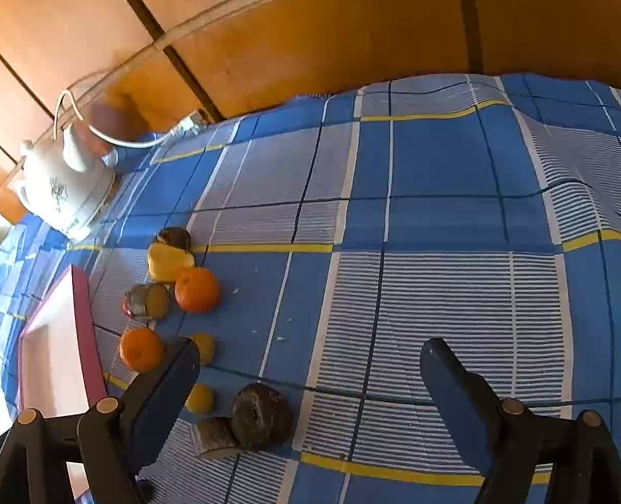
[request] Check whether the spot at x=445, y=330 lies at a greater depth than the white kettle at x=63, y=191. Return a boolean.
[reply] false
[request] For the log: distance between the wooden panelling at x=316, y=13 and the spot at x=255, y=405? Reply in plain English.
[reply] About 15.3 inches apart.
[request] Range to the blue checked cloth at x=444, y=161? Reply in plain English.
[reply] Depth: 9.7 inches.
[request] quick q: the grey block at x=216, y=438 under 3 inches from the cam? Return a boolean.
[reply] false
